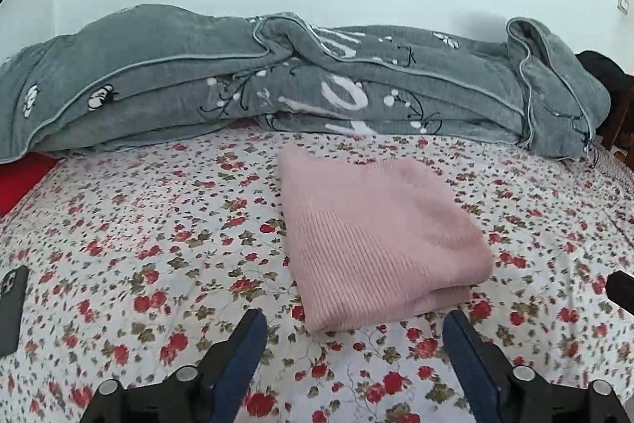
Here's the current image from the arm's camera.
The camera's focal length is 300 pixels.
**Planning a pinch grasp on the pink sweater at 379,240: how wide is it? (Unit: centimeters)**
19.3 cm

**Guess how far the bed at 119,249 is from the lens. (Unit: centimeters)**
29.5 cm

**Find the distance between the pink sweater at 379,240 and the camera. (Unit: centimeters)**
27.2 cm

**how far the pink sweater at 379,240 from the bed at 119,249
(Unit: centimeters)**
32.8 cm

